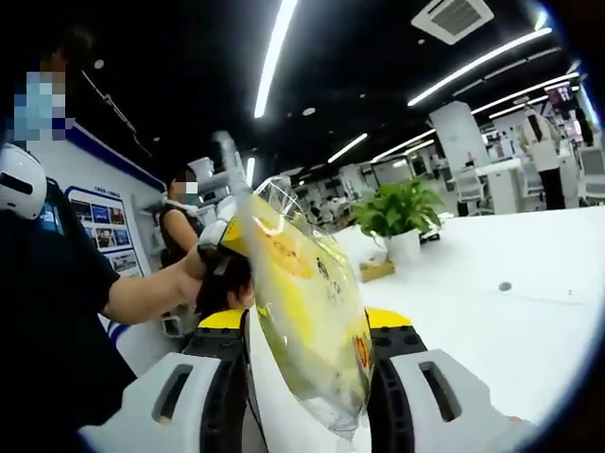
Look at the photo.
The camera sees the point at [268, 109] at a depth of 112.8 inches.
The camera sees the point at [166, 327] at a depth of 56.5 inches.
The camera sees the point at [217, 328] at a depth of 3.1 inches.
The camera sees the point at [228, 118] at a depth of 103.1 inches.
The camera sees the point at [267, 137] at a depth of 142.8 inches.
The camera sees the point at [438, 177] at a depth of 169.8 inches.
